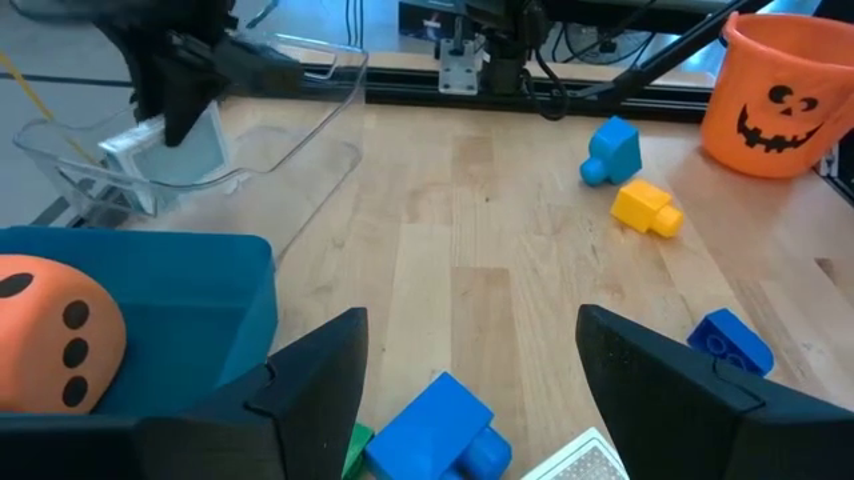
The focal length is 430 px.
Query: Along the approach direction, how far must the gripper still advance to reach the blue box near (188, 280)?
Result: about 18.2 cm
Query: What translation of the gripper, in its own frame, lands the fingertips on the orange die near (63, 340)?
Result: 21.0 cm to the left, 7.3 cm down and 10.3 cm forward
Query: Tell me how far the end effector's fingertips are from the blue brick near (722, 338).
Result: about 26.1 cm
Query: What's the sideways correction so the jaws line up with the blue box near (188, 280)?
Result: 18.3 cm to the left
